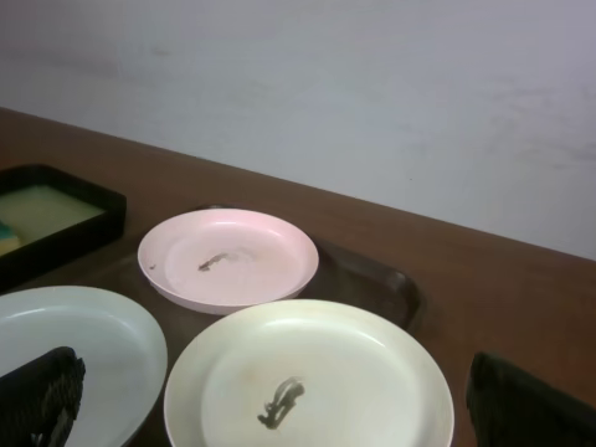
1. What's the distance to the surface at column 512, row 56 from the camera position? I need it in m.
0.508 m
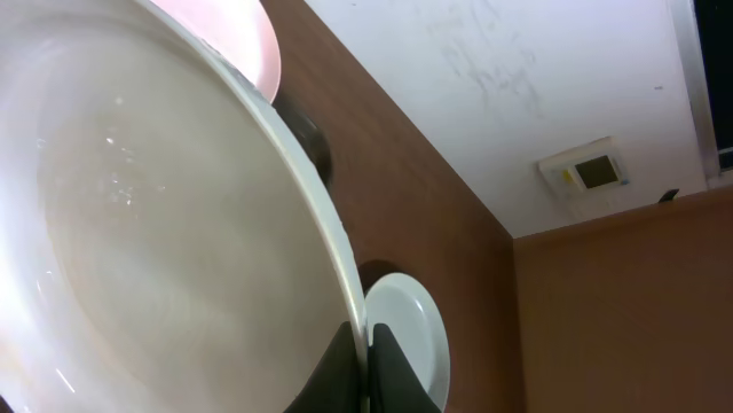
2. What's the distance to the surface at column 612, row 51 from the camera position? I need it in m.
0.506 m
